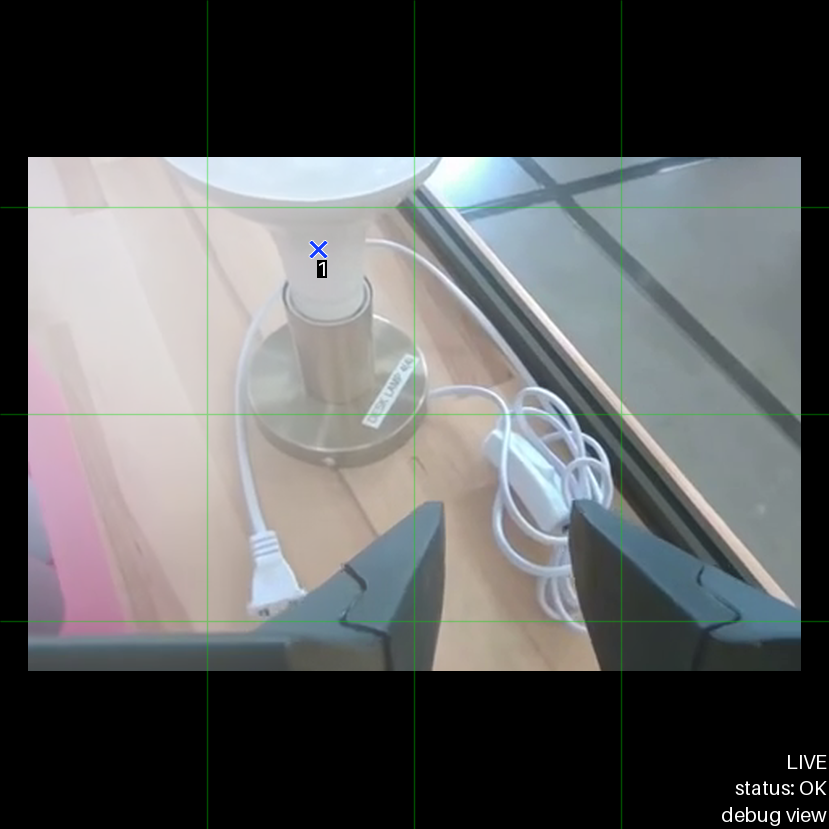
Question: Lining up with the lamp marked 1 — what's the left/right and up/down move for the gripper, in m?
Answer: left: 0.065 meters / up: 0.053 meters

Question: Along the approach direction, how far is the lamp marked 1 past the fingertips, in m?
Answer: 0.107 meters

